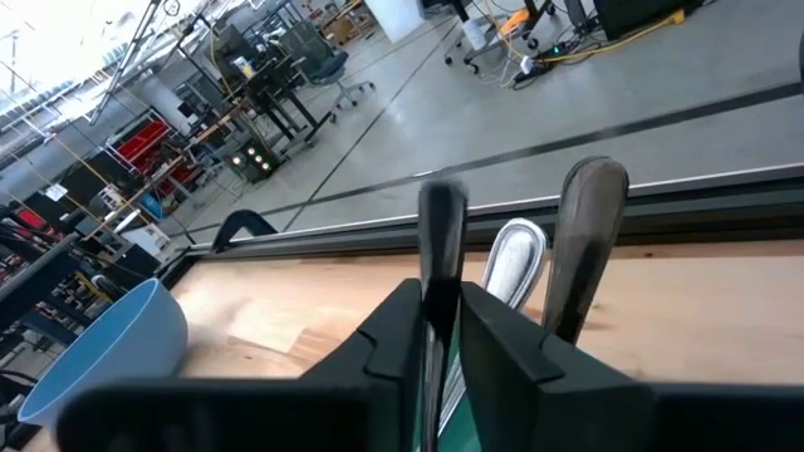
[request] Find the distance between the blue bowl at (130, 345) and the camera. Give it in cm. Leave out the unit.
[reply] 34
[request] The blue bowl, relative to the gripper: left side or right side?
[reply] left
[request] To get the blue bowl straight ahead of the gripper, up or down in its camera view?
[reply] down
